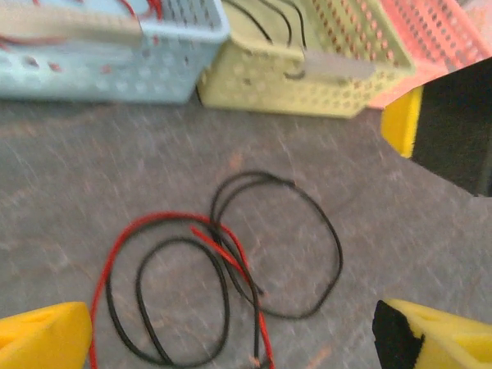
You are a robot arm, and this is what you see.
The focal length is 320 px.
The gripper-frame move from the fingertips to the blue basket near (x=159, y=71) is 5.3 cm to the left, 5.2 cm up and 18.6 cm forward.
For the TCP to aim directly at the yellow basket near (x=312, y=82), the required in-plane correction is 7.4 cm to the right and 3.9 cm up.
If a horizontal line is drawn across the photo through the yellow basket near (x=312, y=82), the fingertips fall below it.
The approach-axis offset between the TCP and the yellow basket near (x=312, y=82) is 24.0 cm.
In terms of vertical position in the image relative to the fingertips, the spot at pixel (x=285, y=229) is further up.
